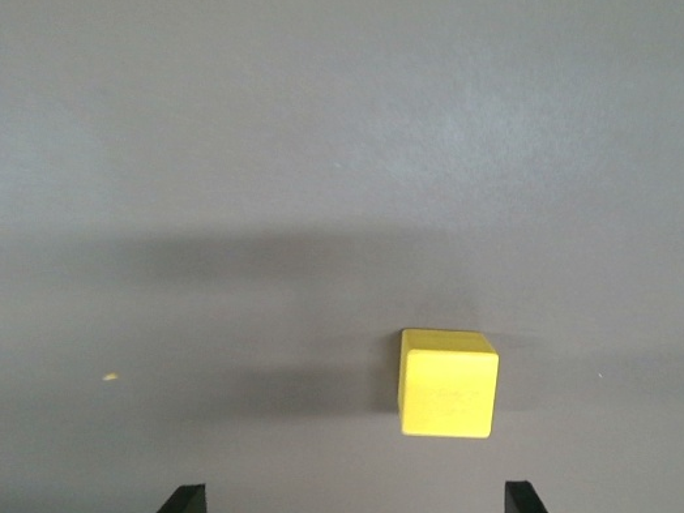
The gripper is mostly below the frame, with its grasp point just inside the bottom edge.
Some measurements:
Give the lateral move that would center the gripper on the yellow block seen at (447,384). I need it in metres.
Close to 0.042 m to the right.

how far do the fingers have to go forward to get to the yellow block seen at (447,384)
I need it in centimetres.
10.6 cm in the pointing direction.

